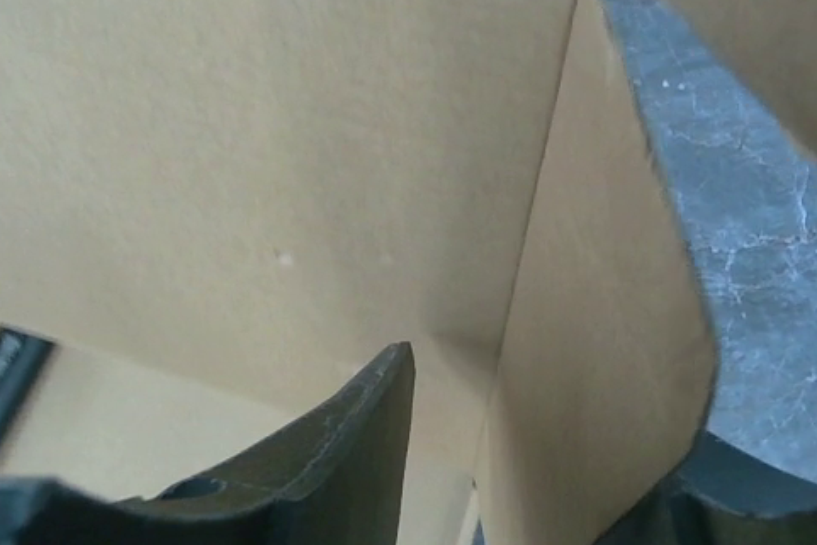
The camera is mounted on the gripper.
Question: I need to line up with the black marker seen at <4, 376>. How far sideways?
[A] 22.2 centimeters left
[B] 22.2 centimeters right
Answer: [A]

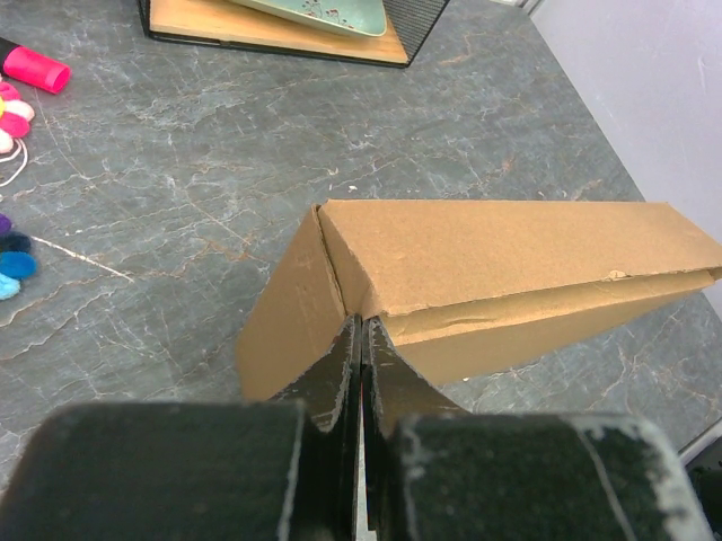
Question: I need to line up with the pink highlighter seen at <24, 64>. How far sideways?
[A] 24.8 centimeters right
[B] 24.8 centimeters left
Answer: [B]

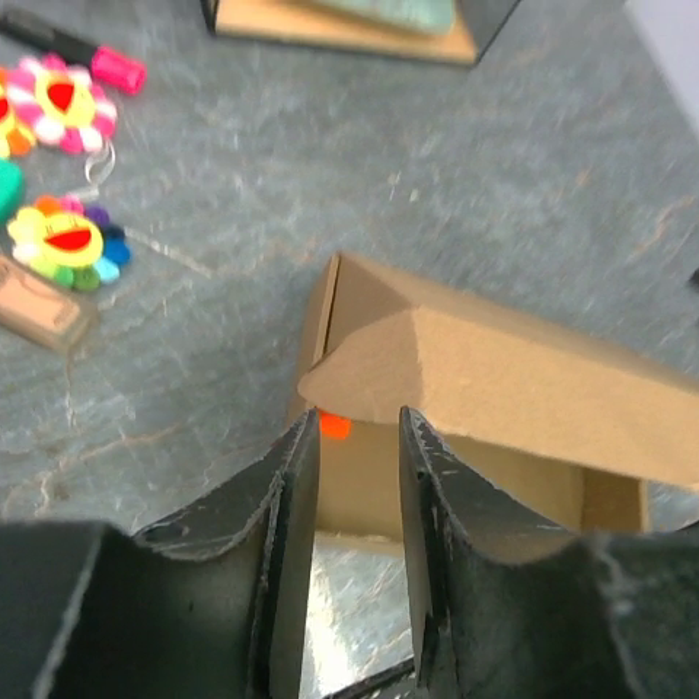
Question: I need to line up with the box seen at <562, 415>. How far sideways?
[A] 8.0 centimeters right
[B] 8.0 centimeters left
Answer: [A]

